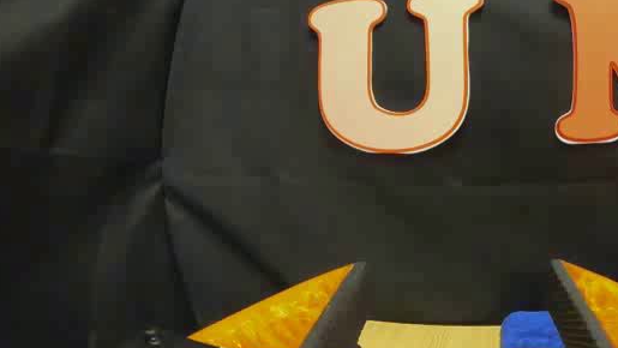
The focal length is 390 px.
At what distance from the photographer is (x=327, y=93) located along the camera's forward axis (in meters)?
0.677

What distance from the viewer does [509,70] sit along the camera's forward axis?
1.662 ft

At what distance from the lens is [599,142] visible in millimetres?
443

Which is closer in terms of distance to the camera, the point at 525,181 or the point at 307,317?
the point at 307,317

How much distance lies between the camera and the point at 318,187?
714mm

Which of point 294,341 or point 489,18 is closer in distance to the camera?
point 294,341

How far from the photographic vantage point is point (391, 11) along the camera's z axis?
604mm

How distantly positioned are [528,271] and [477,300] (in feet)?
0.385

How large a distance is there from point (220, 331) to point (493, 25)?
0.595 metres

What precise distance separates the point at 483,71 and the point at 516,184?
215 millimetres

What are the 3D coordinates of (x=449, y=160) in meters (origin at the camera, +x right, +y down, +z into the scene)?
(0.225, -0.023, 0.589)

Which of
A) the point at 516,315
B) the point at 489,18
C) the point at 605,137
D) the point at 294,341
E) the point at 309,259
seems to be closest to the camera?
the point at 294,341

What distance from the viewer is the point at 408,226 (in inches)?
25.58

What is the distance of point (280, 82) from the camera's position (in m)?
0.719

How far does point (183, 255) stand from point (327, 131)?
0.439 m

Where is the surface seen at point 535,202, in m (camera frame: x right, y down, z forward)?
(0.351, 0.063, 0.531)

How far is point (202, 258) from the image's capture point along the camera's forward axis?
31.15 inches

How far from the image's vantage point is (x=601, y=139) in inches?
17.33

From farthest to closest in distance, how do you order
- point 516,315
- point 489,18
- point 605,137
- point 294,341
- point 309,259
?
point 309,259, point 516,315, point 489,18, point 605,137, point 294,341

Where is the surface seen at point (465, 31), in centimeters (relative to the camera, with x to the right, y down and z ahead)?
(24.0, -25.7, 53.3)

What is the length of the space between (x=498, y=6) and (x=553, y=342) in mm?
637

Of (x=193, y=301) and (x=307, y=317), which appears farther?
(x=193, y=301)

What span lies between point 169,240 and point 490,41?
0.756 m
